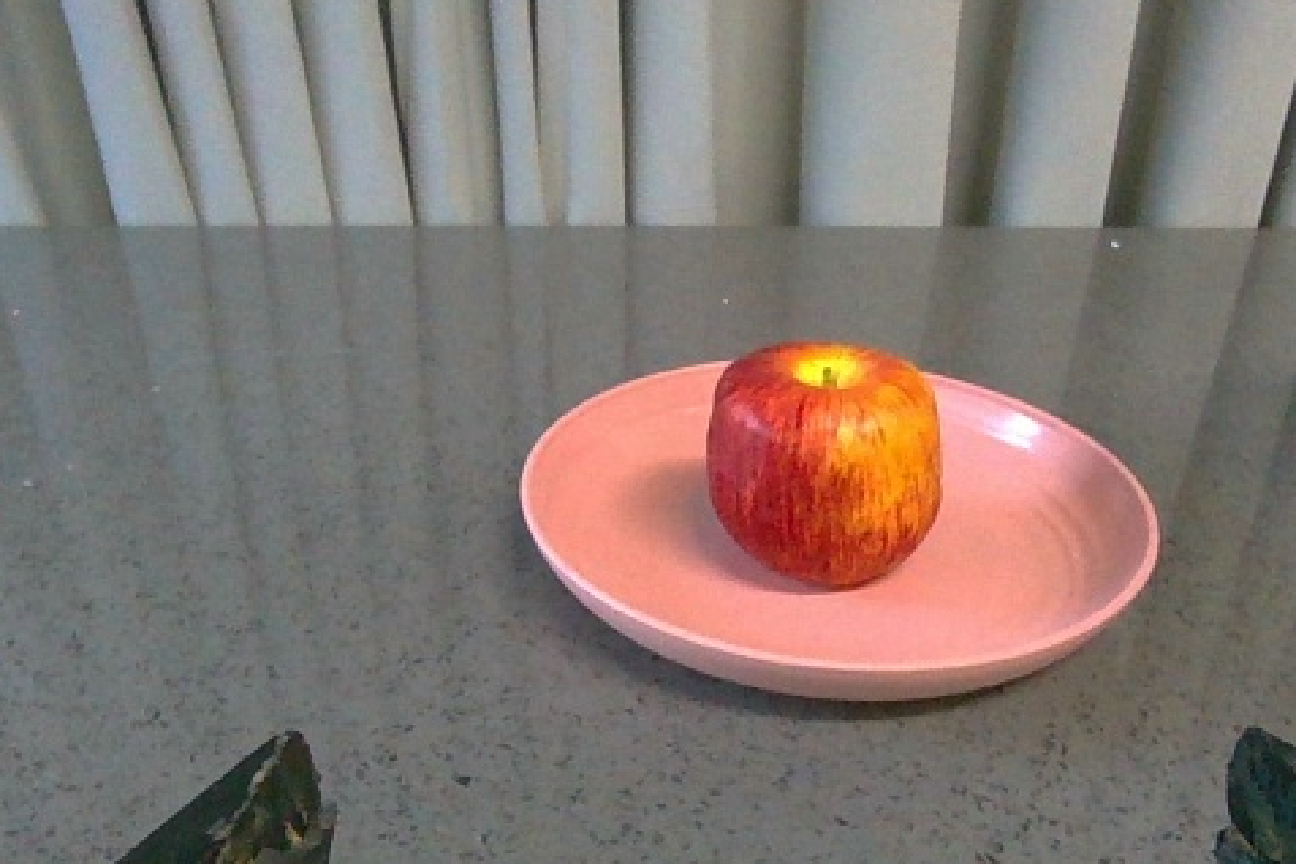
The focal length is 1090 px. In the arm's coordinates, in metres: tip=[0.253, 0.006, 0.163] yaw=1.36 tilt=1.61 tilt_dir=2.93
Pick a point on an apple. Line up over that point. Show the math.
Apple: pixel (824, 463)
Spot straight below the gripper: below the image
Error right in the image ≈ 0.039 m
Error up in the image ≈ 0.190 m
Image right, in the arm's axes = (cos(yaw), sin(yaw)) = (cos(1.36), sin(1.36)) = (0.209, 0.978)
Image up, in the arm's axes = (-sin(yaw), cos(yaw)) = (-0.978, 0.209)
Move = error right · image right + error up · image up = 0.039 · (0.209, 0.978) + 0.190 · (-0.978, 0.209) = (-0.178, 0.078) m
New position = tip + move = (0.253, 0.006) + (-0.178, 0.078) = (0.075, 0.084) m
Distance to move = √((-0.178)² + 0.078²) = 0.194 m
Lined up already (within 0.02 m)? 0.194 ≥ 0.02, so no
